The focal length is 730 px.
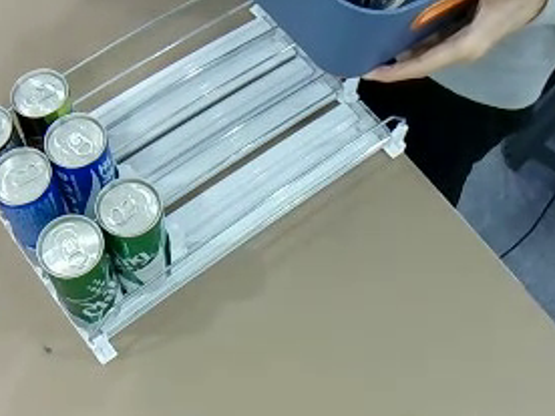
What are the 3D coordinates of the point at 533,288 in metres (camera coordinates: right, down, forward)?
(0.623, 0.188, 1.680)

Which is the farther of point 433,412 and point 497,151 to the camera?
point 497,151

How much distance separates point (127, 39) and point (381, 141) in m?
0.305

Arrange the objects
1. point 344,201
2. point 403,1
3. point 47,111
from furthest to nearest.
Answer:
point 344,201, point 47,111, point 403,1

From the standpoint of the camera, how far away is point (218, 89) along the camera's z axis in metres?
0.767

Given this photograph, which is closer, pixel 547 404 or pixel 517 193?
pixel 547 404

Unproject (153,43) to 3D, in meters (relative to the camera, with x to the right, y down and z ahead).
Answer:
(-0.139, -0.186, 0.795)

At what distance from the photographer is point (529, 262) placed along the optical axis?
5.609 ft

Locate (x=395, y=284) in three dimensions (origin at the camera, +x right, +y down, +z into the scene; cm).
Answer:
(11.3, 7.3, 68.9)

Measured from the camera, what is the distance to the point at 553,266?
5.612 feet

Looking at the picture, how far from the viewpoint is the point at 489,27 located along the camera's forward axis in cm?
53.0

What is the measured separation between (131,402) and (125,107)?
30.6 cm

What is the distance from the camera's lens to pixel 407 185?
0.739 metres

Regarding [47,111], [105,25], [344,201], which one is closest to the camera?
[47,111]

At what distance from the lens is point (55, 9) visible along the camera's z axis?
2.661 ft

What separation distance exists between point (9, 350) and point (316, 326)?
29.0 centimetres

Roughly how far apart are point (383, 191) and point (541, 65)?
0.763 ft

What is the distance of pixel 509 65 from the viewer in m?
0.758

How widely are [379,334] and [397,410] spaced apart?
0.074 m

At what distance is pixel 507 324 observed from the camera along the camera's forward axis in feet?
2.232

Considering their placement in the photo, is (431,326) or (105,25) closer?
(431,326)

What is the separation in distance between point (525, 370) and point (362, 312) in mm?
171

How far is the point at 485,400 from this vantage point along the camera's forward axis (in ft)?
2.116
